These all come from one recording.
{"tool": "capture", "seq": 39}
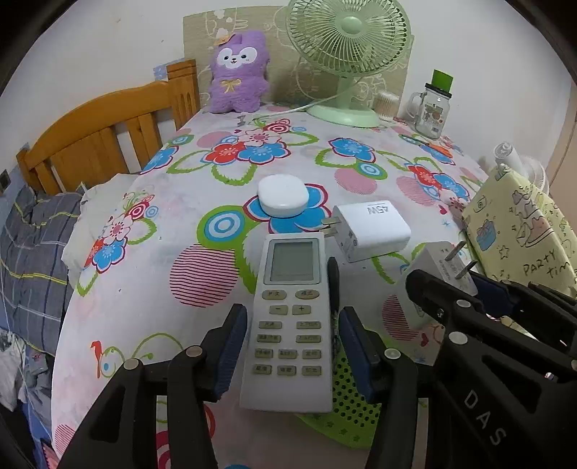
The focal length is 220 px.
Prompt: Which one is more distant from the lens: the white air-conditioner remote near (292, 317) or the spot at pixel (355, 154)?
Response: the spot at pixel (355, 154)

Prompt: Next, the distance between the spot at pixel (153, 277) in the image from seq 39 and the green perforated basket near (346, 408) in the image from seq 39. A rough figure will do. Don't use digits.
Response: seventeen centimetres

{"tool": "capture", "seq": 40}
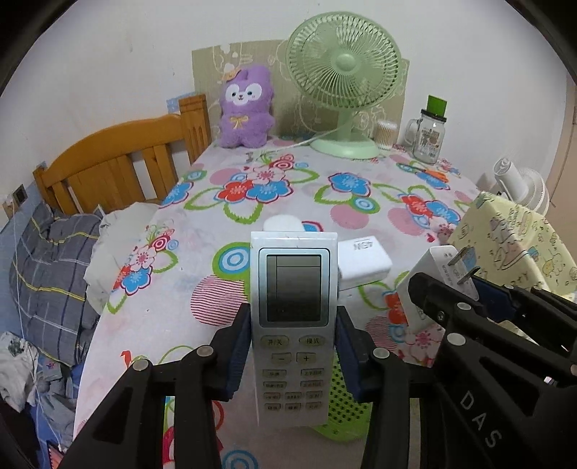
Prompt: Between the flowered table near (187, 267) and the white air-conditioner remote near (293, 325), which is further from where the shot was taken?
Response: the flowered table

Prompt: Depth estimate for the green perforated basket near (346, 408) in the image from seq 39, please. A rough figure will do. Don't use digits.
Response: ten centimetres

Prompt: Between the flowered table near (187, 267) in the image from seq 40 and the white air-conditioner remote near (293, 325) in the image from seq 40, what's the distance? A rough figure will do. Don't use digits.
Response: seventeen centimetres

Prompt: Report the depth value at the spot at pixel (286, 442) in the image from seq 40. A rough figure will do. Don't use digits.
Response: eleven centimetres

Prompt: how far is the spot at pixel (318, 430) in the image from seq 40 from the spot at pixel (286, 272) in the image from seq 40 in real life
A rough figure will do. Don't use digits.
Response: twelve centimetres

